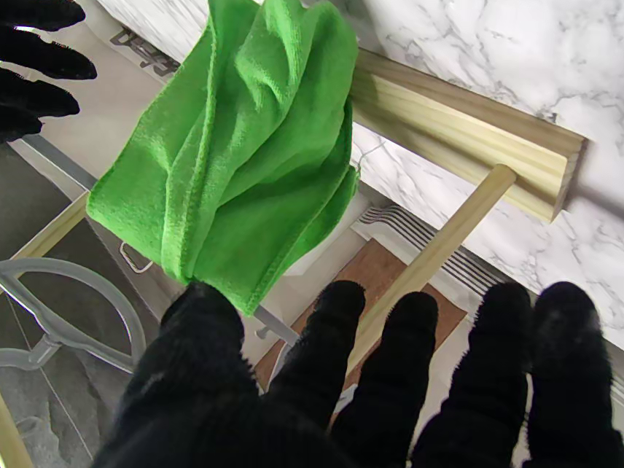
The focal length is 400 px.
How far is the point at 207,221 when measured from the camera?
25.2 cm

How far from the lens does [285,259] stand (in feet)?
0.959

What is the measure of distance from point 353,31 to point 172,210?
15.5 centimetres

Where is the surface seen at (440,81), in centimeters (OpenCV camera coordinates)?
(7.9, -9.3, 23.8)

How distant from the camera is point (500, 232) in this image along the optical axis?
0.358 m

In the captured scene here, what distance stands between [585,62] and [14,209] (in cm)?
91.2

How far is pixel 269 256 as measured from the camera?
293mm

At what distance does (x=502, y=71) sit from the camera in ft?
0.645

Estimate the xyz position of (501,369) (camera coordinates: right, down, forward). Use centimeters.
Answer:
(5.1, 3.6, 10.2)

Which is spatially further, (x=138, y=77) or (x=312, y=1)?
(x=138, y=77)

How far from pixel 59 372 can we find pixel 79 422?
0.088 metres

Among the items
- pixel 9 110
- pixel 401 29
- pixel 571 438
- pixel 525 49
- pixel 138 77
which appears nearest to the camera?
pixel 571 438

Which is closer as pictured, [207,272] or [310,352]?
[310,352]

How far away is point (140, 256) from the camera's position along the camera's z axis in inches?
26.25

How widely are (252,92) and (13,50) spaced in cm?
16.7

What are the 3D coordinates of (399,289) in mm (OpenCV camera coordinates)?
(52, 33, 234)

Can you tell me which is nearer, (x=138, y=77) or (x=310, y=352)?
(x=310, y=352)

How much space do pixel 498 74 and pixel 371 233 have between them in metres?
0.368

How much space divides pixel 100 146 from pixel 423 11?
2.449 feet

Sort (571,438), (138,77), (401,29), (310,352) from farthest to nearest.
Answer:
(138,77)
(401,29)
(310,352)
(571,438)

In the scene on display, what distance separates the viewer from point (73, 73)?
29.0cm

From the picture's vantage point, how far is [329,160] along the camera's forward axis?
11.60 inches

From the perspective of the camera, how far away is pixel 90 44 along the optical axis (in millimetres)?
916
